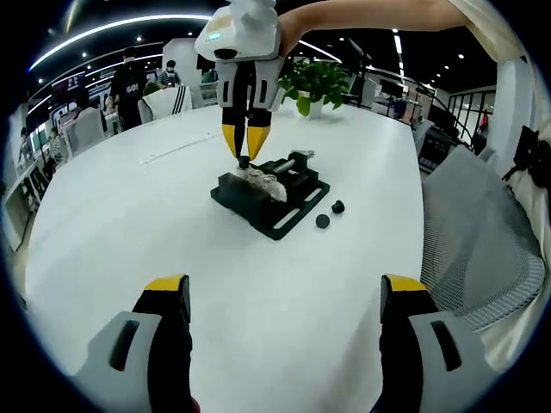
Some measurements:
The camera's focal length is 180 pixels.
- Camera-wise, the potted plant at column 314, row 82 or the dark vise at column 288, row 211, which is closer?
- The dark vise.
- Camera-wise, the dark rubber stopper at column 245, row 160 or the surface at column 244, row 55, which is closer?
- The surface at column 244, row 55.
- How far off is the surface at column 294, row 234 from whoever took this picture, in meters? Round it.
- ~0.22m.
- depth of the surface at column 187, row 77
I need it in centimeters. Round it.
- ~303cm.
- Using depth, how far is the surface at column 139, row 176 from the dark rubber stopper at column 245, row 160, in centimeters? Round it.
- ~27cm.
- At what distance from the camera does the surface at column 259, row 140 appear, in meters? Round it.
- ~0.20m.
